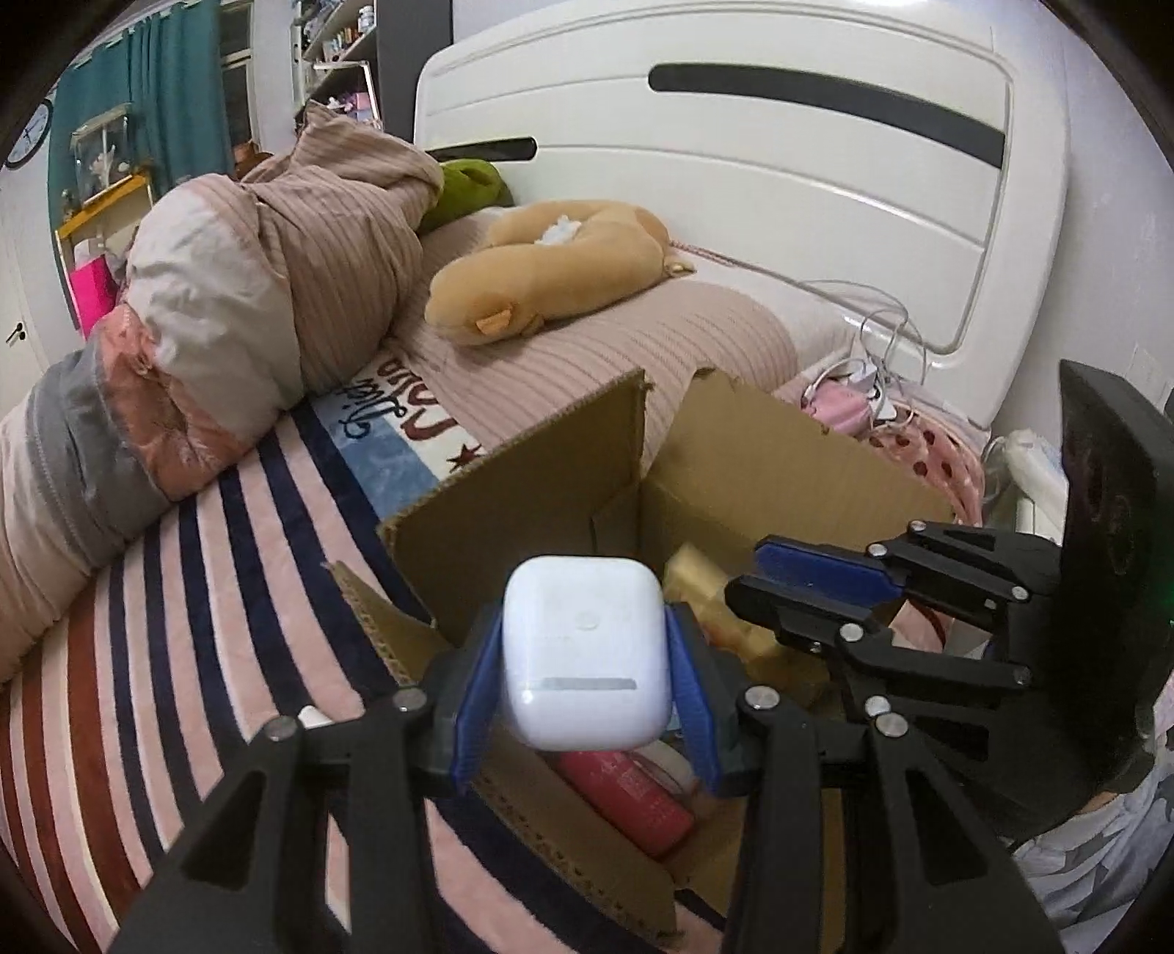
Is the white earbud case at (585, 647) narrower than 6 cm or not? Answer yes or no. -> yes
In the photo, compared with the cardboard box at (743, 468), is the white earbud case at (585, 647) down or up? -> down
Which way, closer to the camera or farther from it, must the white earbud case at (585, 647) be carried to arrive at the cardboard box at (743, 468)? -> farther
